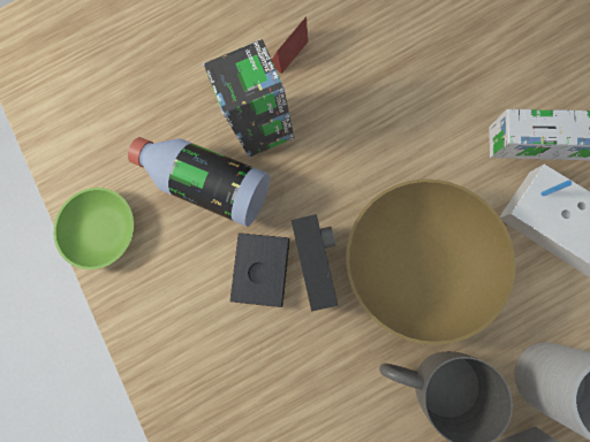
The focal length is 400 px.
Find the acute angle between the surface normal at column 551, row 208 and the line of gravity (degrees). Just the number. 0
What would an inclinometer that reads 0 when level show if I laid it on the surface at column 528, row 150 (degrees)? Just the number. 90
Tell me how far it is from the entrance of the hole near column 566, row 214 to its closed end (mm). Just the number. 9
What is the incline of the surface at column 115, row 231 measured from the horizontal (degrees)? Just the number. 1
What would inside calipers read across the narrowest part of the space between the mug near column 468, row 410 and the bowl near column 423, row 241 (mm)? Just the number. 10
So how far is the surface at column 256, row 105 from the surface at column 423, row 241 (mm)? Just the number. 221
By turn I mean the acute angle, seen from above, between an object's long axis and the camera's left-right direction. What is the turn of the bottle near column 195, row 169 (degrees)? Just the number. 23
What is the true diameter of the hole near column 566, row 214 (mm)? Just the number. 9
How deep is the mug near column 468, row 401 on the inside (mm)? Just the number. 60
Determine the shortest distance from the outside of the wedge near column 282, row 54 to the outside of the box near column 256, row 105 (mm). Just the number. 33
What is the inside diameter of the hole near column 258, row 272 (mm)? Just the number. 23
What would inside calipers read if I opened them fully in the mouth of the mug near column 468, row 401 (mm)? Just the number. 70
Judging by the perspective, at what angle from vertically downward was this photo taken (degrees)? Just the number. 10
